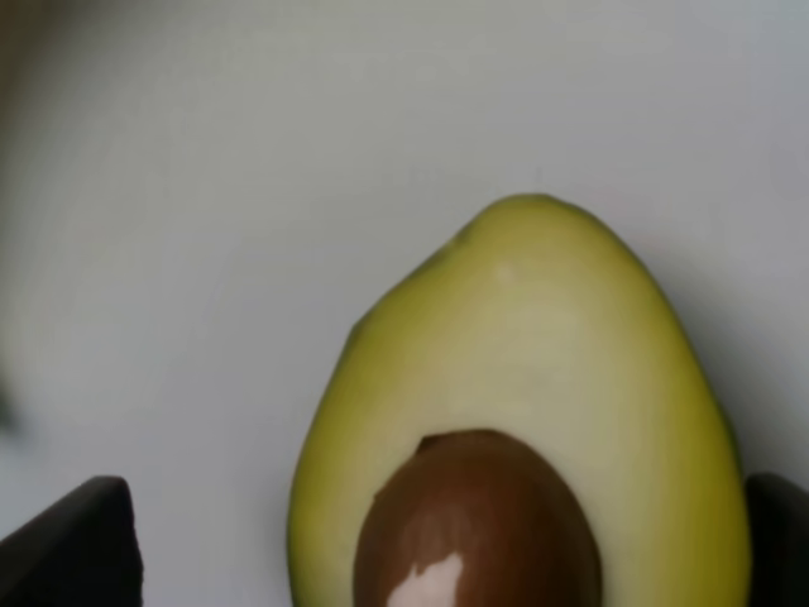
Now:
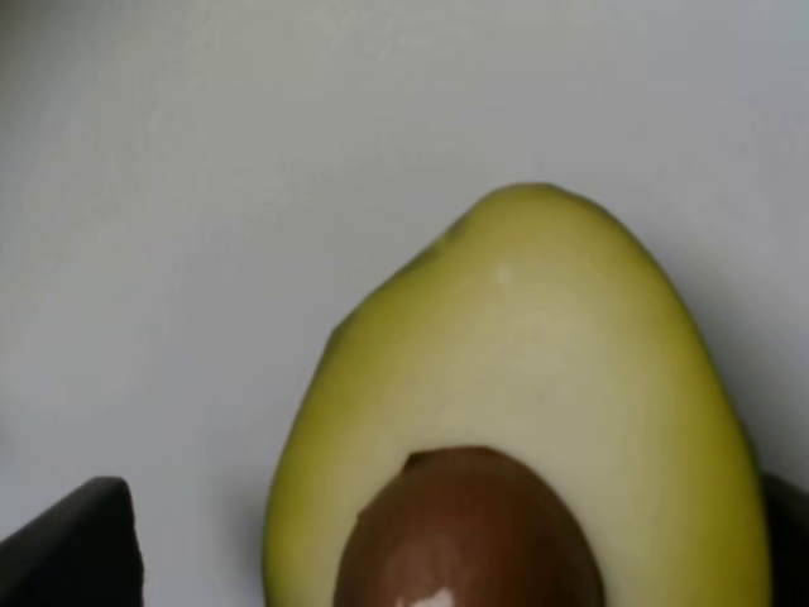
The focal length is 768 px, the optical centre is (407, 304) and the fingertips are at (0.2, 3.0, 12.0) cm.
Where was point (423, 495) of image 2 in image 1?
[434, 471]
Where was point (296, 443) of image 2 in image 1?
[318, 431]
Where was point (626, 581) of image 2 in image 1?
[620, 554]
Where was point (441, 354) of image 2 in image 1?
[449, 346]
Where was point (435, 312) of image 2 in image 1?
[443, 309]
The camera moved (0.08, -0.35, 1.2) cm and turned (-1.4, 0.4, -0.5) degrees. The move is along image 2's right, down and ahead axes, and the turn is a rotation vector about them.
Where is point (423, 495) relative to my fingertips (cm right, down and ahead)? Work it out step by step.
Same point in image 1: (434, 471)
Lens distortion: small
Without the rotation = (434, 471) rotated by (1.4, -0.4, 0.5) degrees = (427, 452)
Shift in y = 452 − 495 = -43 px
Pixels from centre = 452 − 304 = 148 px
Depth = (focal length × move down − pixels from centre × move ahead) / shift = (768 × (-0.35) − 148 × 1.2) / (-43) = (-268.8 − 177.6) / (-43) = -446.4 / (-43) = 10.4 cm
Right of the camera = (x − centre x) × depth / focal length = (423 − 407) × 10.4 / 768 = 0.2 cm
Down from the camera = (y − centre y) × depth / focal length = (495 − 304) × 10.4 / 768 = 2.6 cm
Offset = (right, down, depth) − fingertips = (0.2, 2.6, 10.4) − (0.2, 3.0, 12.0) = (0.0, -0.4, -1.6) cm
Between the fingers? yes
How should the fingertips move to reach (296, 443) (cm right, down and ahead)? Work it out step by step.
Same point in image 1: (318, 431)
Lens distortion: small
Without the rotation = (318, 431) rotated by (1.4, -0.4, 0.5) degrees = (312, 411)
Shift in y = 411 − 443 = -32 px
Pixels from centre = 411 − 304 = 107 px
Depth = (focal length × move down − pixels from centre × move ahead) / shift = (768 × (-0.35) − 107 × 1.2) / (-32) = (-268.8 − 128.4) / (-32) = -397.2 / (-32) = 12.4 cm
Right of the camera = (x − centre x) × depth / focal length = (296 − 407) × 12.4 / 768 = -1.8 cm
Down from the camera = (y − centre y) × depth / focal length = (443 − 304) × 12.4 / 768 = 2.2 cm
Offset = (right, down, depth) − fingertips = (-1.8, 2.2, 12.4) − (0.2, 3.0, 12.0) = (-2.0, -0.8, 0.4) cm
Between the fingers? maybe
